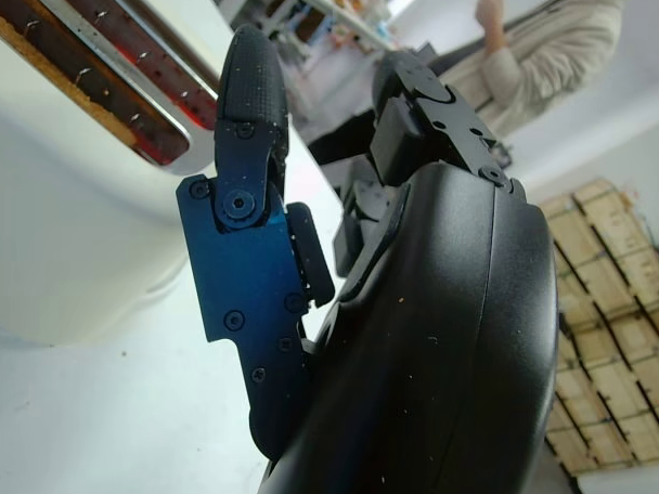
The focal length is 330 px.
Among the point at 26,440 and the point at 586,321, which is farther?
the point at 586,321

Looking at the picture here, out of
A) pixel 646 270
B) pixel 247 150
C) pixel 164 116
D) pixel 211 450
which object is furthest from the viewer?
pixel 646 270

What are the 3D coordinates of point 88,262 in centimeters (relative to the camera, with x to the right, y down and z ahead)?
(-10.4, 0.7, 13.8)

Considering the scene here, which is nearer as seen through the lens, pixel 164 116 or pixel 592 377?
pixel 164 116

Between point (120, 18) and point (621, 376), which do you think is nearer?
point (120, 18)

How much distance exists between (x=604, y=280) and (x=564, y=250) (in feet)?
1.144

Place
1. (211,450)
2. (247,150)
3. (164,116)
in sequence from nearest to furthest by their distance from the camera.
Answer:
(247,150)
(164,116)
(211,450)

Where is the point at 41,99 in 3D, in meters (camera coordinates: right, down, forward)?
(-0.092, -0.047, 0.099)

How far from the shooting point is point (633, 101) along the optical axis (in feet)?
8.523

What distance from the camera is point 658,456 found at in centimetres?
244.0

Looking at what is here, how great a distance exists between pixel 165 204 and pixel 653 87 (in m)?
3.798

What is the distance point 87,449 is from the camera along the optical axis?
0.602 ft

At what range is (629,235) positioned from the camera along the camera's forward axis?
2.488 metres

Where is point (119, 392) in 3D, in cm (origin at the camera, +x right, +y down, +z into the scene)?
(-13.5, 9.4, 20.9)

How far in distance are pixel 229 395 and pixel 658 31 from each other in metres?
3.812

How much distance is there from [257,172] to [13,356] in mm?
206

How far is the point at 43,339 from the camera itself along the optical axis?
0.184 metres

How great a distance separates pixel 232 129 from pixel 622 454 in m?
3.787

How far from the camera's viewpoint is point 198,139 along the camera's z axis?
0.470 feet

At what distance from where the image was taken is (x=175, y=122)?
14.2 cm

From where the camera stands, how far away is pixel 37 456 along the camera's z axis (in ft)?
0.544

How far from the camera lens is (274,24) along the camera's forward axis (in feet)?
7.708

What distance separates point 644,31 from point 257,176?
12.518 ft
